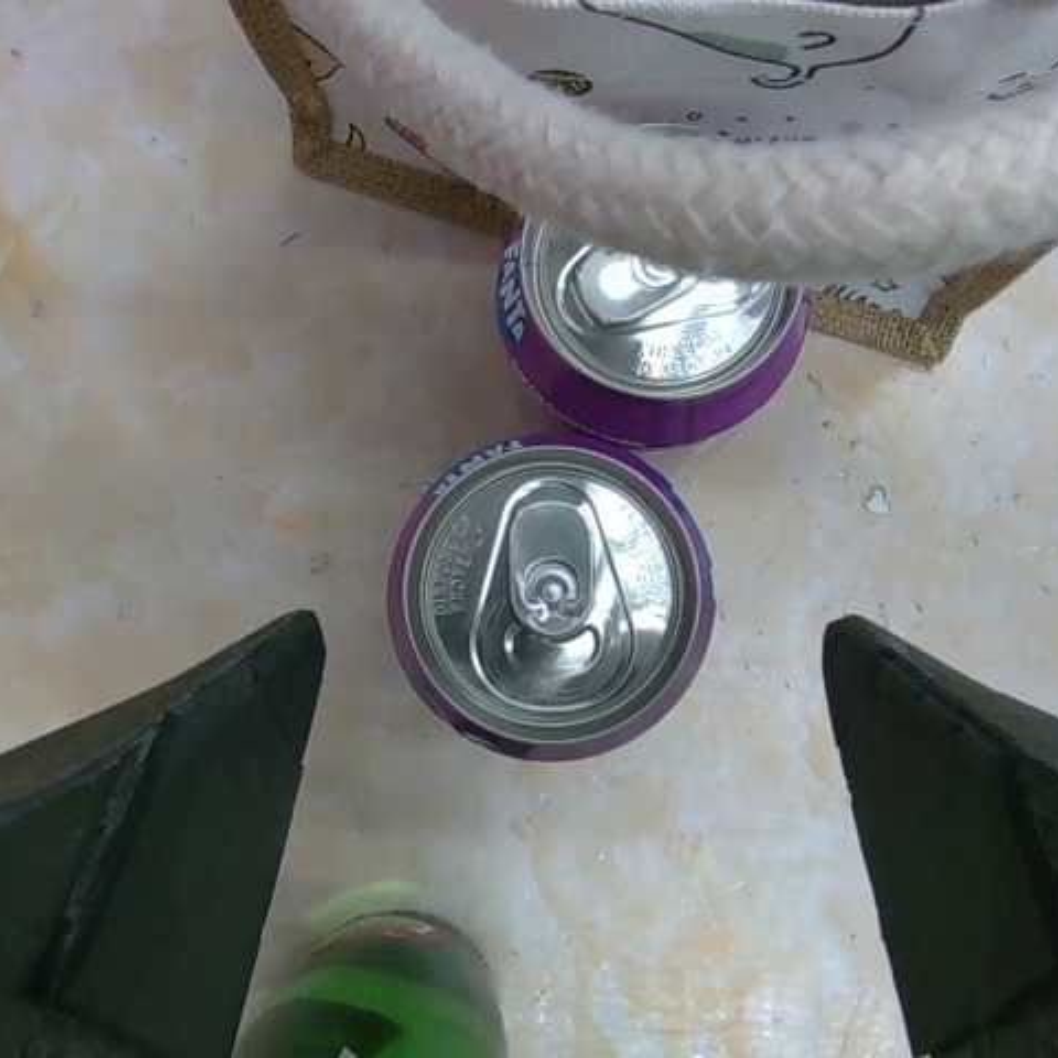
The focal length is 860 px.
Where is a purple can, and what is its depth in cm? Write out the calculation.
Location: (549, 589)
Opposite edges: (389, 598), (713, 598)
Apparent size = 713 − 389 = 324 px
Actual size ≈ 6.1 cm
Distance = focal length × actual size ÷ apparent size = 860 × 6.1 ÷ 324 = 16.2 cm
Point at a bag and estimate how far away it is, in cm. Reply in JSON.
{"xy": [907, 144], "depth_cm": 5.6}
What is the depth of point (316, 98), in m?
0.250
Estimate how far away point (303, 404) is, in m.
0.273
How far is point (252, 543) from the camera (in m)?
0.268
